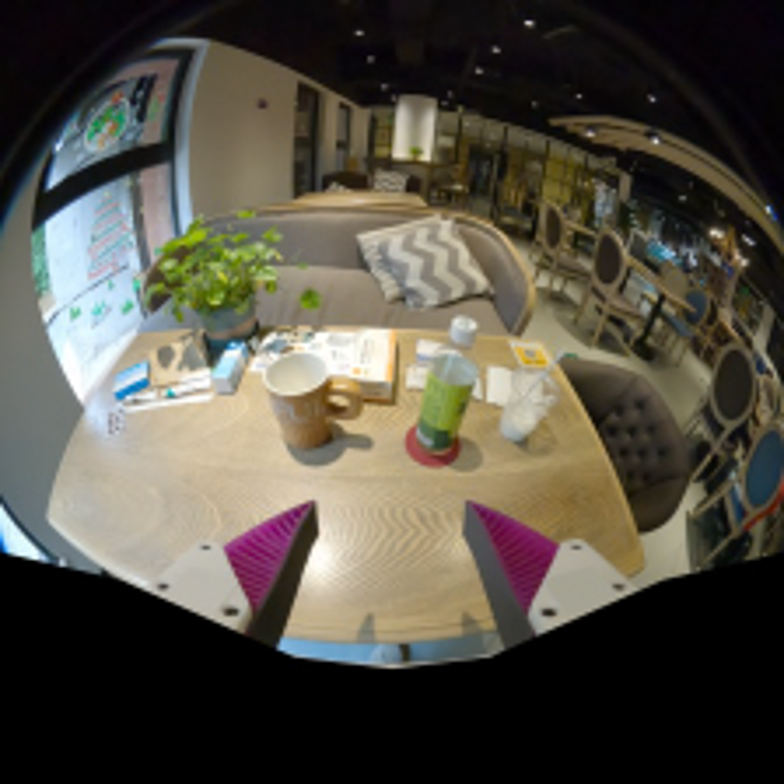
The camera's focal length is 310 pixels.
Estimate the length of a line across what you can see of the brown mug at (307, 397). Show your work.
Physical size ≈ 9.4 cm
Edge pixels: (279, 412), (342, 381)
Apparent size = √((342 − 279)² + (412 − 381)²) = 70 px
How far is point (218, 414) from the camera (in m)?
0.485
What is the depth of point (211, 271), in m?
0.472
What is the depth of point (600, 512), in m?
0.398
